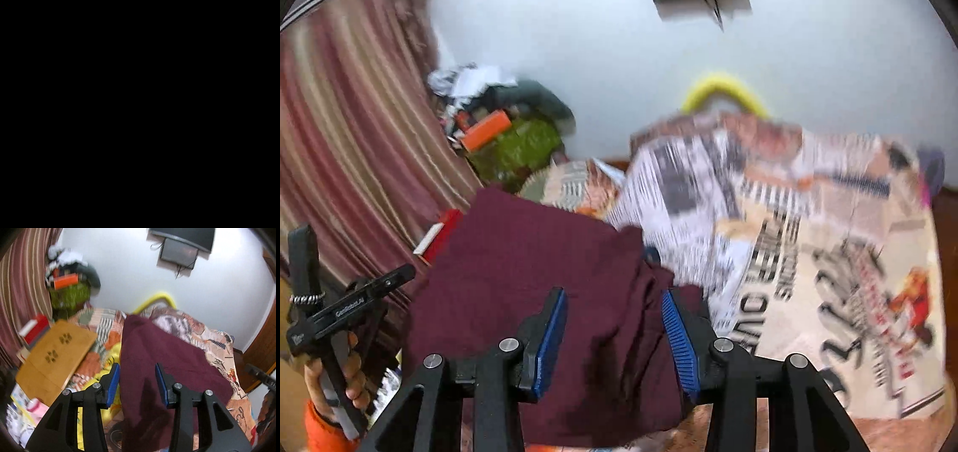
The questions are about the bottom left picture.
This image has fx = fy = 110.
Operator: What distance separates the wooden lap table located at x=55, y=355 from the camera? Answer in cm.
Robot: 38
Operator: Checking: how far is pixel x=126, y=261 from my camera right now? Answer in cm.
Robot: 95
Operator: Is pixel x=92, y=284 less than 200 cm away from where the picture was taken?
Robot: yes
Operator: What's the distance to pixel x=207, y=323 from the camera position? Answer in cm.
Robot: 131
